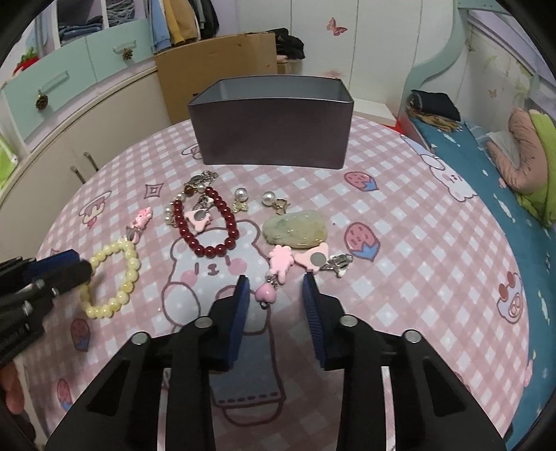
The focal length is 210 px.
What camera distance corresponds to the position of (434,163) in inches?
8.01

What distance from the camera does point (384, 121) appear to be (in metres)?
0.996

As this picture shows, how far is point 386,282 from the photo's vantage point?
125 mm

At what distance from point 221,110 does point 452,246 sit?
228 mm

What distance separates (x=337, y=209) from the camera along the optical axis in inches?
6.43

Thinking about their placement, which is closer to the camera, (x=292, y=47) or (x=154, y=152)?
(x=154, y=152)

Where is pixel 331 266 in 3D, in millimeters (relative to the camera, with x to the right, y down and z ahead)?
(36, 23, 133)

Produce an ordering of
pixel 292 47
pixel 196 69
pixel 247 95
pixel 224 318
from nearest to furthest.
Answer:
pixel 224 318, pixel 247 95, pixel 196 69, pixel 292 47

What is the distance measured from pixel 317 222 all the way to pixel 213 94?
0.605 ft

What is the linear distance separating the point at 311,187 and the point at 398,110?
152.8cm

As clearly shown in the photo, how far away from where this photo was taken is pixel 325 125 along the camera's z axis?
158 mm

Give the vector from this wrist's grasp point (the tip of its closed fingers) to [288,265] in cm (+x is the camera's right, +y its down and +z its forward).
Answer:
(0.8, -1.5, 0.2)

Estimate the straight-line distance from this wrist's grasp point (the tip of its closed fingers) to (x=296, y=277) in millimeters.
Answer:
15

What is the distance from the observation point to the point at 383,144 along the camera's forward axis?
0.734ft

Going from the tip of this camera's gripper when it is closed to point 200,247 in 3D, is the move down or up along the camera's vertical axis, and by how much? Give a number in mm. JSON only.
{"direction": "up", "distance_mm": 25}

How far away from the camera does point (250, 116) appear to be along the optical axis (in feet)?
0.526

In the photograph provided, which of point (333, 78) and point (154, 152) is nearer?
point (333, 78)

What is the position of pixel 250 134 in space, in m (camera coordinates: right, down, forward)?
(-0.021, -0.085, 0.175)

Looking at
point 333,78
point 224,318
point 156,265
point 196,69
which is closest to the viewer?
point 224,318

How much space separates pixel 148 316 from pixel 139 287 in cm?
2.5

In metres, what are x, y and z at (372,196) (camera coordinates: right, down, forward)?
(0.086, -0.030, 0.171)

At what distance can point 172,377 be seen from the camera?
4.8 cm

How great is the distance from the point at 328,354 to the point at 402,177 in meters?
0.194

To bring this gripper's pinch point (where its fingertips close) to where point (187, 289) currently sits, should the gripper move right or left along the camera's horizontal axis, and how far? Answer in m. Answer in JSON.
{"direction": "left", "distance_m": 0.058}

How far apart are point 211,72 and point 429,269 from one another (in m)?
0.881

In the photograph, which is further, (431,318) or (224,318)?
(431,318)

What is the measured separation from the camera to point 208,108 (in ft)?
0.511
